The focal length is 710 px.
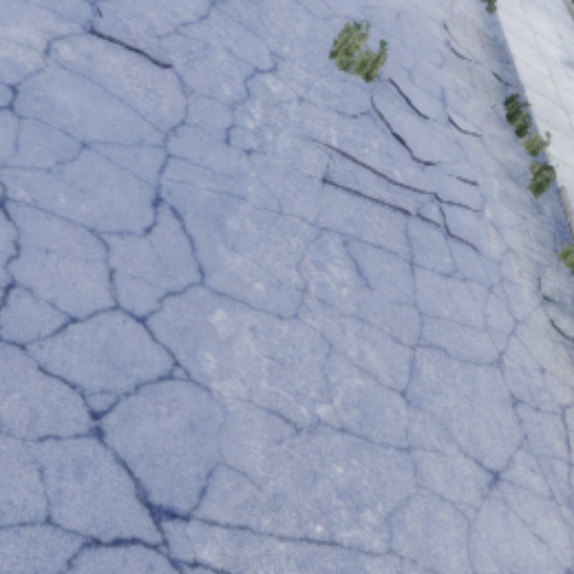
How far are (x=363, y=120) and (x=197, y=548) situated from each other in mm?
5218

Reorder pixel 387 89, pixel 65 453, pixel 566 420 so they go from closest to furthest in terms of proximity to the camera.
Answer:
pixel 65 453
pixel 566 420
pixel 387 89

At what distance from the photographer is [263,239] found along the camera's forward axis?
5550 mm

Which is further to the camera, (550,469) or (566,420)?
(566,420)

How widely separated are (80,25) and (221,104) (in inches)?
51.2

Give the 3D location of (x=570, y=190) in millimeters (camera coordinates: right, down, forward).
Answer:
(3956, -1330, 9461)

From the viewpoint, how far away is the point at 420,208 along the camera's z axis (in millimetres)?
7071

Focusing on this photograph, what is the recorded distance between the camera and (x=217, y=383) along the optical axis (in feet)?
14.6

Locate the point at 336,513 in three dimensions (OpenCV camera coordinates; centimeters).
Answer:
(32, 137, 425)

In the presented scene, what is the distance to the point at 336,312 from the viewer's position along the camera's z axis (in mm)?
5426

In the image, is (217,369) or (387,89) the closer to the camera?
(217,369)

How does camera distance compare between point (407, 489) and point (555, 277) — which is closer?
point (407, 489)

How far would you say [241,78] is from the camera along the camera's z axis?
22.7ft

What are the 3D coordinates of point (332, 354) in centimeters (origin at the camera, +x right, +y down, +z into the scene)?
(35, 49, 511)

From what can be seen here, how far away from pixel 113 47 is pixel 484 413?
14.2ft

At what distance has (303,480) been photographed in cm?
429

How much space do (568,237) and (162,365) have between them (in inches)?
237

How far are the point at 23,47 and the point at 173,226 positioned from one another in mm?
1859

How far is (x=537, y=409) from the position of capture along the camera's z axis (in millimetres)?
5911

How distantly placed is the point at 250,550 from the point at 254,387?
1.07 m

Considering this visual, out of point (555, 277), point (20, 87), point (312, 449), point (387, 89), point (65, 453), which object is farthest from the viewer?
point (387, 89)

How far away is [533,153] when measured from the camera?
949 centimetres

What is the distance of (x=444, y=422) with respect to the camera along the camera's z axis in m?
5.23
